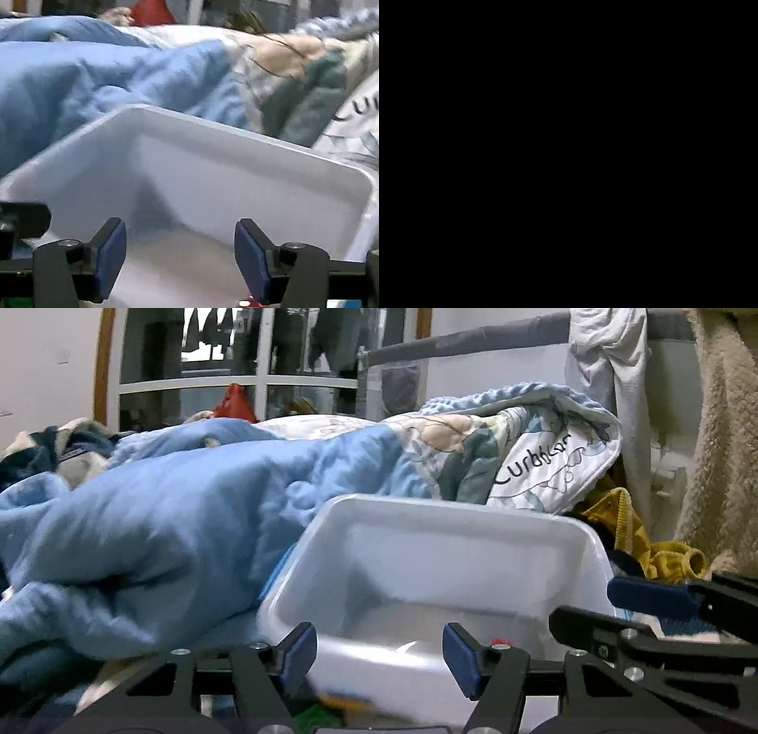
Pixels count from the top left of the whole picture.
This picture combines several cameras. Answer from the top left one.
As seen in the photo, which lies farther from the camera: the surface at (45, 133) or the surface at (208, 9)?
surface at (208, 9)
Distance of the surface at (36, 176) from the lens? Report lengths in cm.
32.8
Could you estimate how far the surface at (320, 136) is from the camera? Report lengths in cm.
42.6
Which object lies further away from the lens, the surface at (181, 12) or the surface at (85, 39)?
surface at (181, 12)
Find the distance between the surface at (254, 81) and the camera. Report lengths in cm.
44.4
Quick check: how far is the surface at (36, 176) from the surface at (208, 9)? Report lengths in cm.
227.1
